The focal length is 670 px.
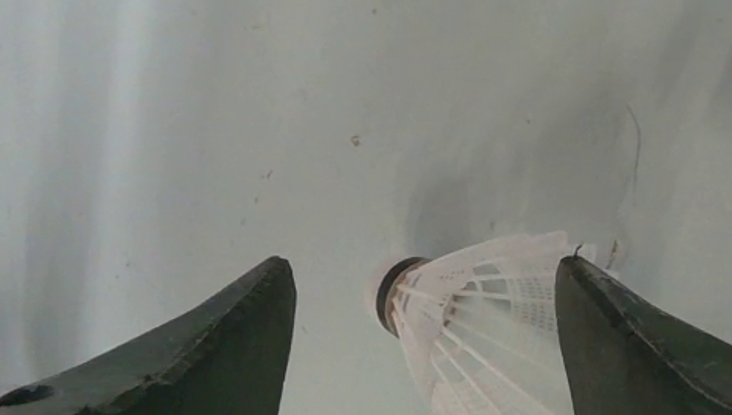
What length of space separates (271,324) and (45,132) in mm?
402

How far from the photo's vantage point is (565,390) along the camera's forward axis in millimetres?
193

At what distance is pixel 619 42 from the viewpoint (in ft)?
0.55

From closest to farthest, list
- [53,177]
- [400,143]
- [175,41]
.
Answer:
[400,143] < [175,41] < [53,177]

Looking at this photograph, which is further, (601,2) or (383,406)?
(383,406)

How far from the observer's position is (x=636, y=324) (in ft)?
0.32

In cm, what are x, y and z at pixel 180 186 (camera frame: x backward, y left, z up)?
(-34.3, 9.2, 1.1)

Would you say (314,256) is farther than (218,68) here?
No

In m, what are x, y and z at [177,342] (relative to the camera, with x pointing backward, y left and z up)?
(-0.097, 0.026, -0.019)

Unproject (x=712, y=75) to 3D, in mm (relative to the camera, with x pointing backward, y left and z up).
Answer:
(-152, -83, 32)

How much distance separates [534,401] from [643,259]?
60mm

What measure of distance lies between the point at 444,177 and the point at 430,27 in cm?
4.9

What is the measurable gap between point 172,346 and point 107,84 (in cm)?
32.7

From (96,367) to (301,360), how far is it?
0.669 ft

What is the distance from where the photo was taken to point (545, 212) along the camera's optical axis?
19.1 cm

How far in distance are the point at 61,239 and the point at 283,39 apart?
284mm

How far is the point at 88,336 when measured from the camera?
46.0 centimetres

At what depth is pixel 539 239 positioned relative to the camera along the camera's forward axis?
194 millimetres

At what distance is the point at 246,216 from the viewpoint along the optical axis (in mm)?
303

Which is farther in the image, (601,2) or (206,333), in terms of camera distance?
(601,2)

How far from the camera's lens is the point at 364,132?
241 mm

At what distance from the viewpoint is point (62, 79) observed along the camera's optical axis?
0.43m

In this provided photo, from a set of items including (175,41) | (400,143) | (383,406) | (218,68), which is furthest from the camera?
(175,41)
